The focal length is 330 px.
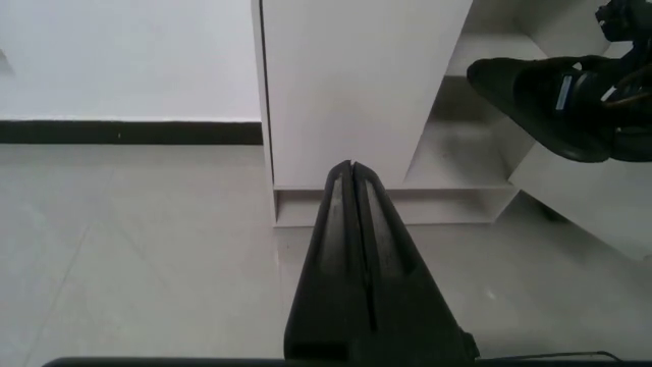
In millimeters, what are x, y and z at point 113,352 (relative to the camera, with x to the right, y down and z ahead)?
(-365, 286, 573)

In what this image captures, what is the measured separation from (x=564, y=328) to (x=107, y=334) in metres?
0.929

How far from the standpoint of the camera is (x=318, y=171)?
2.068 feet

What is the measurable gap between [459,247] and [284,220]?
1.403 feet

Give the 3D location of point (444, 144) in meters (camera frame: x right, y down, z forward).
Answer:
(0.287, -0.104, 0.789)

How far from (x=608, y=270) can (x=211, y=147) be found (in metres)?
1.047

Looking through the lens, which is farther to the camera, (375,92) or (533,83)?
(375,92)

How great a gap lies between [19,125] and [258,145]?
1.896ft

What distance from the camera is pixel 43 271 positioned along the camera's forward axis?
0.666 meters

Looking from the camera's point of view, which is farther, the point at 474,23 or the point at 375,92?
the point at 474,23

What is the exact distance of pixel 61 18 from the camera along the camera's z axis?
2.168ft

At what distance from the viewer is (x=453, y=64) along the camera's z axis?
23.10 inches

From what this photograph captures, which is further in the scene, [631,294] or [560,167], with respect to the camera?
[631,294]

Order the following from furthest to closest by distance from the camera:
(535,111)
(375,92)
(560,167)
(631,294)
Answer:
(631,294), (560,167), (375,92), (535,111)

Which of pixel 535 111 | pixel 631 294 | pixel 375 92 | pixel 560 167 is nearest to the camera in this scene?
pixel 535 111

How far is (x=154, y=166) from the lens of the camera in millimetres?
842

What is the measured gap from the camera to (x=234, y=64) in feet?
2.477

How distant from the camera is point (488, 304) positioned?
0.728 metres

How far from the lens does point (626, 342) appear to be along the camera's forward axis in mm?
707

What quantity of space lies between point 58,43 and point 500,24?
929mm

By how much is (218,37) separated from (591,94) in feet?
2.180

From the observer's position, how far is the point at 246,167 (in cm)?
86.4

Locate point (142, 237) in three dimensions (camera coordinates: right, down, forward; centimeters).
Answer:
(-40.0, 10.8, 72.8)
